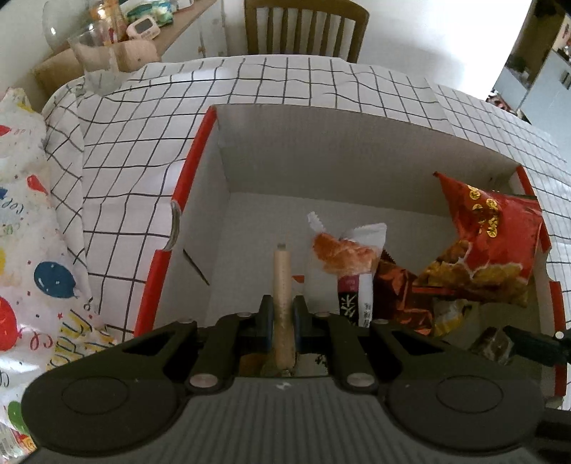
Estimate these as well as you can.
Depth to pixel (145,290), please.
about 0.113 meters
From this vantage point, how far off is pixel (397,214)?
about 0.254 meters
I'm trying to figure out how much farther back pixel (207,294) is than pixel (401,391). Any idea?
about 0.158 meters
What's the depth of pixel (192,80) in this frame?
about 0.357 meters
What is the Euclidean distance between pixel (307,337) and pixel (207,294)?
about 0.134 meters
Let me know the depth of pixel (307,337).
about 0.093 meters
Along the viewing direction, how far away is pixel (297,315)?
about 0.109 meters
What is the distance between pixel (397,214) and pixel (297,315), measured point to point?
about 0.191 meters
